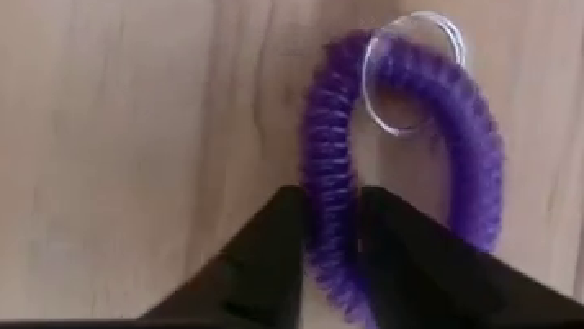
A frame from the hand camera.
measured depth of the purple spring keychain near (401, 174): 4.3 inches
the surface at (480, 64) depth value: 4.3 inches
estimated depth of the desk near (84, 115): 4.3 inches
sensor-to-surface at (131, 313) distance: 4.5 inches
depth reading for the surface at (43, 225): 4.4 inches
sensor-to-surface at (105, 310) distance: 4.5 inches
